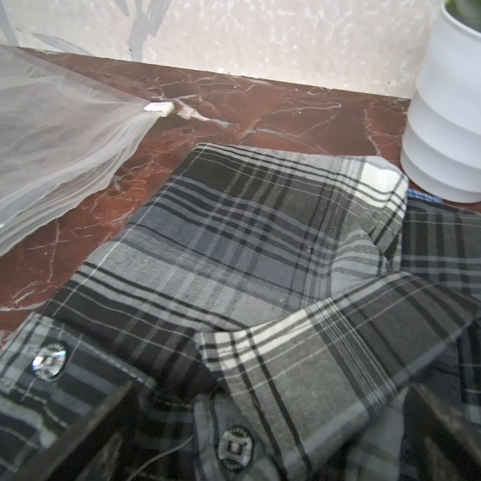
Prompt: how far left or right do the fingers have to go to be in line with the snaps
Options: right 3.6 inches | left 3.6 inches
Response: left 3.6 inches

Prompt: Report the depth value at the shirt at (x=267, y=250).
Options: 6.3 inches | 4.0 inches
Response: 6.3 inches

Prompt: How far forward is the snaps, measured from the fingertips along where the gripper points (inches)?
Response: 0.6 inches

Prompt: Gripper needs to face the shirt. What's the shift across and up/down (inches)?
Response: left 0.1 inches, up 0.5 inches

